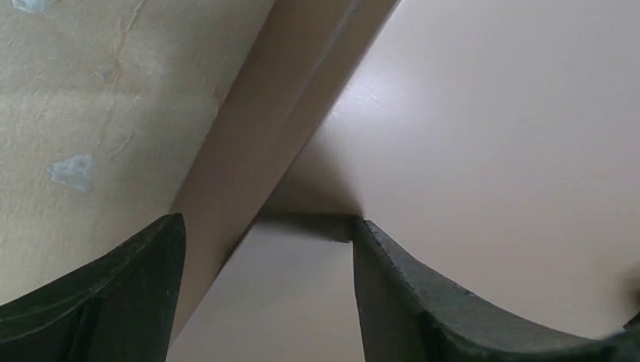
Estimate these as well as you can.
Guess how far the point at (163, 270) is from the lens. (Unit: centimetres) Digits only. 12.0
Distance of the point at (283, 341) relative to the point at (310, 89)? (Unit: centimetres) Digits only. 8.9
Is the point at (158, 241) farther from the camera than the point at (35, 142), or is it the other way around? point at (35, 142)
